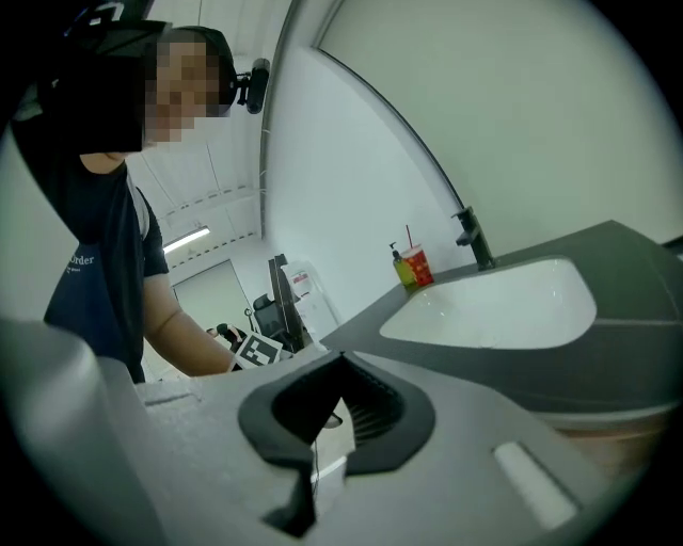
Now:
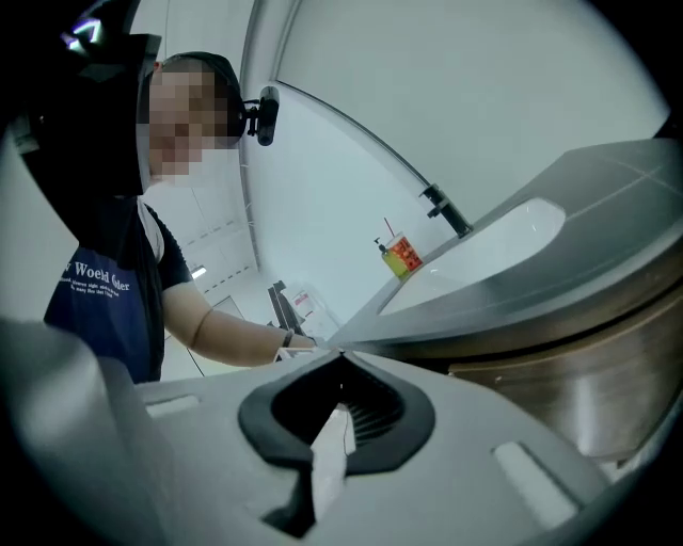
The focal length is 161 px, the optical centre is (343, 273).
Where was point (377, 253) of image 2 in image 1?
[389, 257]
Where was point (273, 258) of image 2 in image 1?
[279, 231]
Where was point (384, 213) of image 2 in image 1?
[406, 217]
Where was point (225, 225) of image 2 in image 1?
[236, 189]
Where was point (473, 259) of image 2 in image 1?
[487, 298]
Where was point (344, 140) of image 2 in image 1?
[380, 128]
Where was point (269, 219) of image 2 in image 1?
[282, 191]
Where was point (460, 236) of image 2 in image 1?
[480, 268]
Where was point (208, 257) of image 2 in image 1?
[213, 218]
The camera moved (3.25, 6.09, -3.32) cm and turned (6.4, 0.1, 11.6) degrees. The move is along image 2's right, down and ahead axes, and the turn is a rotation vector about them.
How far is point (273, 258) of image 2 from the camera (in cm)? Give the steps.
Match in image 1: (279, 231)
Lens distortion: small
Without the rotation = (279, 231) rotated by (-6.4, -0.1, -11.6) degrees = (275, 263)
Parallax in y = 263 − 258 = 5 px, too small to triangulate
Depth ≈ 246.8 cm
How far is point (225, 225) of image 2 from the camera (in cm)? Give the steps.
Match in image 1: (236, 189)
Lens distortion: too large to triangulate
Depth ≈ 223.6 cm
